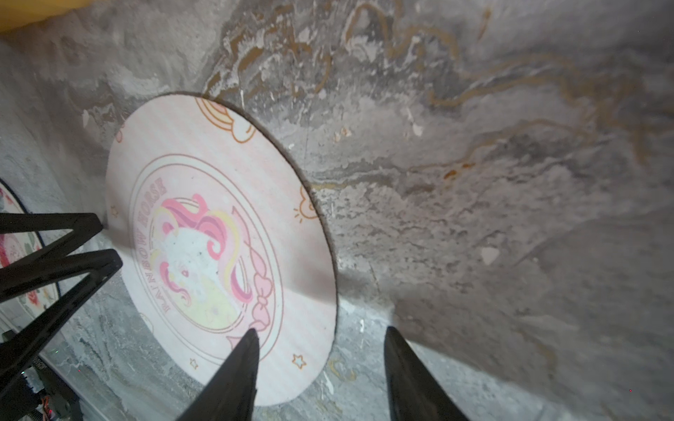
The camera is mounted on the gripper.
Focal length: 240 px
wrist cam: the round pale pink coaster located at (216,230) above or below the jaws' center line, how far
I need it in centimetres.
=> 1.8 up
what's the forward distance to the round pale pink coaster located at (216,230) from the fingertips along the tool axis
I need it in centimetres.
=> 5.0
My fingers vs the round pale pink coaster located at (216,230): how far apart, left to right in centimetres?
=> 6.2 left
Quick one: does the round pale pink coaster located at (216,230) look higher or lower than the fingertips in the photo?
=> higher
